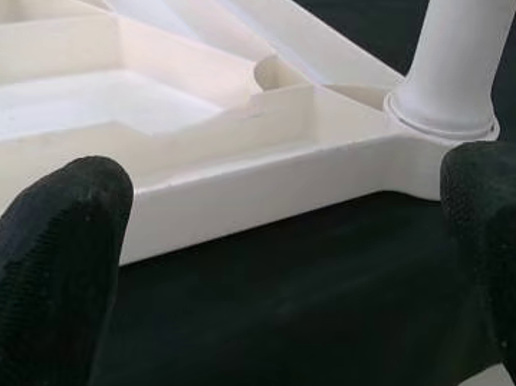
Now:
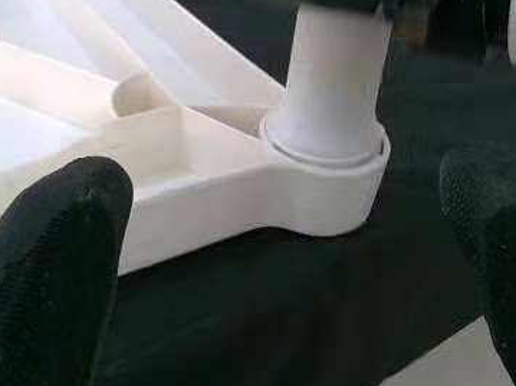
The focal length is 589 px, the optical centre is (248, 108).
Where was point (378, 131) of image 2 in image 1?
[492, 113]
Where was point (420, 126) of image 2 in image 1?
[513, 113]
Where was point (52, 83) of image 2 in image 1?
[187, 62]
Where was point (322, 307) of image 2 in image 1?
[442, 262]
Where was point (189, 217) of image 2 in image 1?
[327, 176]
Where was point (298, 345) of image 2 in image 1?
[421, 292]
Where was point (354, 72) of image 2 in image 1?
[478, 53]
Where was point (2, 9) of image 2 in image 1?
out of view
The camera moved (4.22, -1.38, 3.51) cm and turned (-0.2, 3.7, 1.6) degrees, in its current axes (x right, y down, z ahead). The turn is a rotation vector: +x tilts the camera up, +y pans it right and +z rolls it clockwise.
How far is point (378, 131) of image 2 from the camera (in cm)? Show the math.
Match in image 1: (492, 113)
Lens distortion: small
Without the rotation = (492, 113) rotated by (0.2, -3.7, -1.6) degrees = (449, 105)
Shift in x = 449 - 378 = 71 px
Pixels from centre = 449 - 248 = 201 px
Depth = (focal length × move right - pixels from centre × move ahead) / shift = (589 × 4.22 - 201 × 3.51) / 71 = (2485.58 - 705.51) / 71 = 1780.07 / 71 = 25.1 cm
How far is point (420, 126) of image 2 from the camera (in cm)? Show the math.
Match in image 1: (513, 113)
Lens distortion: small
Without the rotation = (513, 113) rotated by (0.2, -3.7, -1.6) degrees = (469, 104)
Shift in x = 469 - 420 = 49 px
Pixels from centre = 469 - 248 = 221 px
Depth = (focal length × move right - pixels from centre × move ahead) / shift = (589 × 4.22 - 221 × 3.51) / 49 = (2485.58 - 775.71) / 49 = 1709.87 / 49 = 34.9 cm
